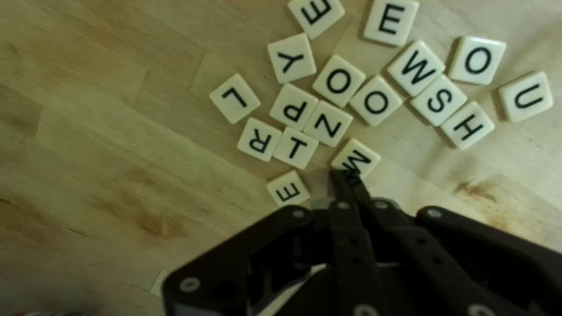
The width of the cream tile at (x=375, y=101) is 2 centimeters.
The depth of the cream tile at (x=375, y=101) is 15 centimeters.
